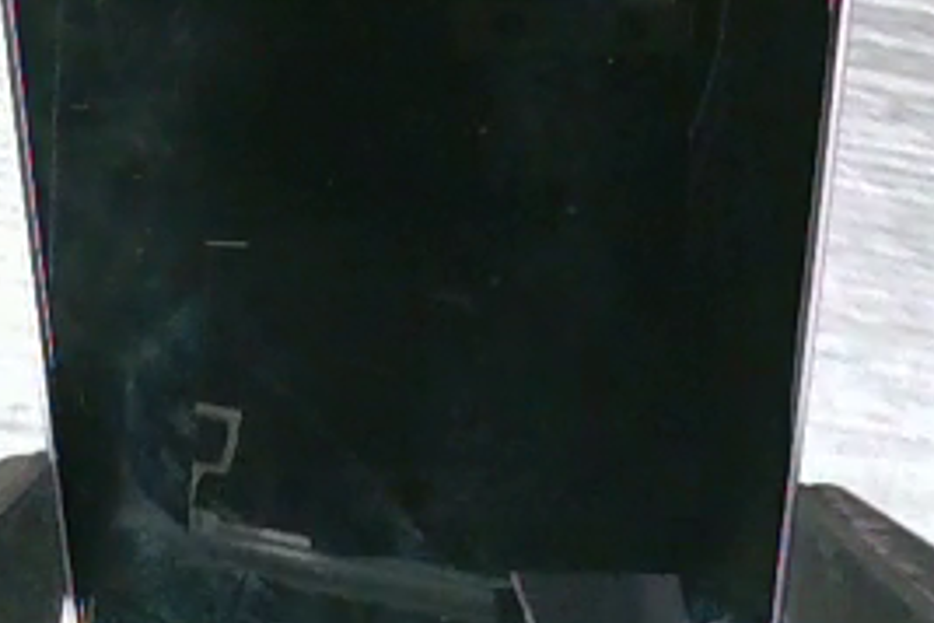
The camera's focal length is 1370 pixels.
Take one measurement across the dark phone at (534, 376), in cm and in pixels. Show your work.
Actual span ≈ 7.2 cm
Edge pixels: (50, 376), (795, 376)
Span in the image = 795 − 50 = 745 px
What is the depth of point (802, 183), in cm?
12.3
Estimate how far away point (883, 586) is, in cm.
11.4
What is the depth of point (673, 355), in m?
0.130
